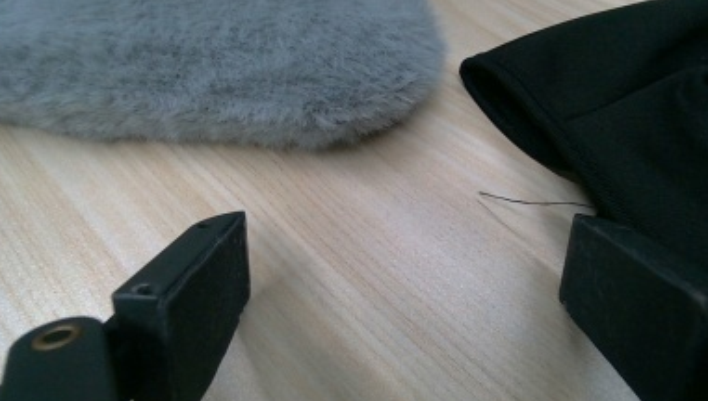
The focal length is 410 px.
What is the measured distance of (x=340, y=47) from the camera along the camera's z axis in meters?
0.123

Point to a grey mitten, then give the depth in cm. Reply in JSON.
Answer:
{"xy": [205, 56], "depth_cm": 12.2}

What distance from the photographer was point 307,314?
0.338ft

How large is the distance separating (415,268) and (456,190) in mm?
28

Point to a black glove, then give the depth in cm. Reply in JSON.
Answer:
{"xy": [660, 121], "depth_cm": 11.1}

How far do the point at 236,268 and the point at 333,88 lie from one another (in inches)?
2.54

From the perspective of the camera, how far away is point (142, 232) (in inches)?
4.57

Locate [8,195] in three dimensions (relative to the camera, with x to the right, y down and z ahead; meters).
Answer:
(-0.104, -0.001, 0.124)

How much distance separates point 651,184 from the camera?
10.3 centimetres

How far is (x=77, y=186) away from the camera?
12.5 cm

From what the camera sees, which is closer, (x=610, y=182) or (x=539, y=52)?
(x=610, y=182)

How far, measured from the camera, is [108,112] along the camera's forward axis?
0.413ft

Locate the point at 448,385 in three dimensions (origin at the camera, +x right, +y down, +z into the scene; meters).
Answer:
(0.022, 0.043, 0.093)

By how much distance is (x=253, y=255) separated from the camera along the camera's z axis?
11.2cm

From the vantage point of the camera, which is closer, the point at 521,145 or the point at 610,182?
the point at 610,182

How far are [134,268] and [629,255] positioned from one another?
0.115m

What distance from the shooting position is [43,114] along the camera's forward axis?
129mm

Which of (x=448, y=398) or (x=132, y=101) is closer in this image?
(x=448, y=398)

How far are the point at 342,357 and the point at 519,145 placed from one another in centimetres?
8.2
